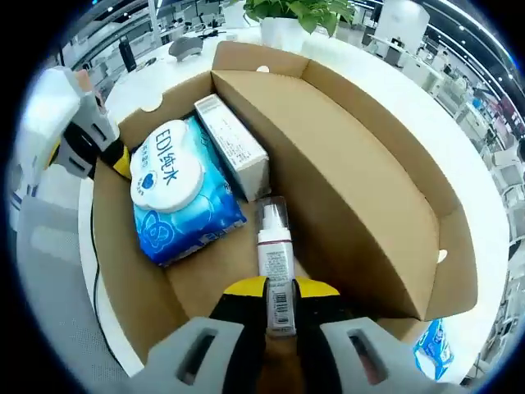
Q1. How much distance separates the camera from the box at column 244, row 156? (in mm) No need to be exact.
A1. 121 millimetres.

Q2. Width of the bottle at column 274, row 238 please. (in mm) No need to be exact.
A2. 25 millimetres.

